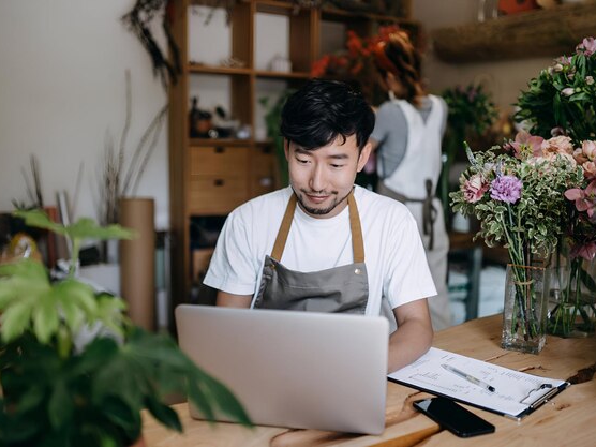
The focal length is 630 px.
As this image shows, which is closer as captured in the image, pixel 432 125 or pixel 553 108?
pixel 553 108

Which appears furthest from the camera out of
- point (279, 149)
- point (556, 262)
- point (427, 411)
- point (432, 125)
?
point (279, 149)

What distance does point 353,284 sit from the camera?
70.6 inches

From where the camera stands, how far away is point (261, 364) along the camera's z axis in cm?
108

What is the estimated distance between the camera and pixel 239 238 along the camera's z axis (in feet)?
6.18

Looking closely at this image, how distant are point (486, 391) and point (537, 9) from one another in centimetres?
282

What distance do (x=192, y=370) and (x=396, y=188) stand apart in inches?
104

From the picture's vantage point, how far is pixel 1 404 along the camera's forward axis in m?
0.70

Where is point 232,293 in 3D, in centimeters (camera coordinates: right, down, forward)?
(-19, 20, 185)

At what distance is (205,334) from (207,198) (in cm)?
290

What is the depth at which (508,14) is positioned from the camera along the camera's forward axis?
369 cm

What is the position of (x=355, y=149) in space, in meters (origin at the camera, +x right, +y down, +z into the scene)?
(0.16, -0.21, 1.78)

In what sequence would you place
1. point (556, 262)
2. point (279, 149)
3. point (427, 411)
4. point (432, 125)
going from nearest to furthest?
point (427, 411) < point (556, 262) < point (432, 125) < point (279, 149)

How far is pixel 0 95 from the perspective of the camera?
143 inches

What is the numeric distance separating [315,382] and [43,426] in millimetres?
503

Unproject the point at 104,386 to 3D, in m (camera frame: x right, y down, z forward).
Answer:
(-0.20, 0.17, 0.66)

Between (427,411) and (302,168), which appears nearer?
(427,411)

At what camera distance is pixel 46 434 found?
2.23 ft

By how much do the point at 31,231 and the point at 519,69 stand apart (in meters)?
2.98

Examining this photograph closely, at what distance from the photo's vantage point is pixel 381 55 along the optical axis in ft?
10.3

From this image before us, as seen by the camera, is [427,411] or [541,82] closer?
[427,411]

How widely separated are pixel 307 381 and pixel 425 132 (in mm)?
2313

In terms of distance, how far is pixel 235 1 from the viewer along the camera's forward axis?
13.3ft
